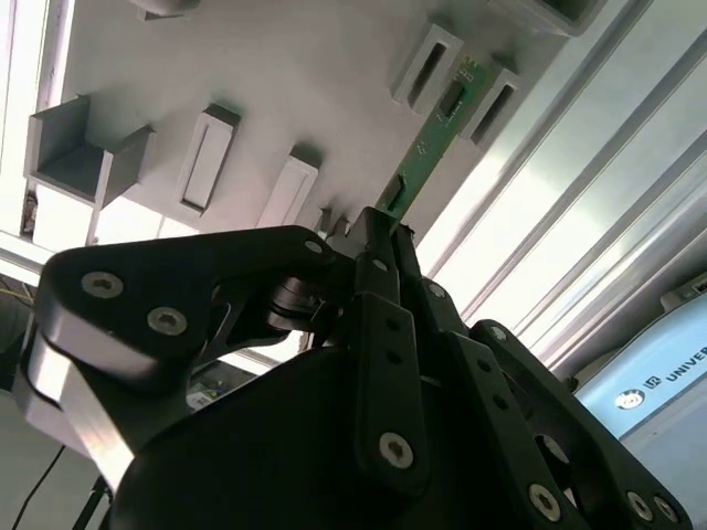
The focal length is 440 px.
Prompt: Next: the grey tray seen at (276, 65) or point (565, 281), which is closer to the camera? Reply in plain English.
Response: Going with the grey tray seen at (276, 65).

Prompt: Next: point (193, 139) or point (657, 245), which is closer to the camera? Reply in plain English.
Response: Going with point (193, 139).

Prompt: Next: point (384, 122) or point (581, 382), which is closer to the camera? Reply in plain English.
Response: Going with point (384, 122).

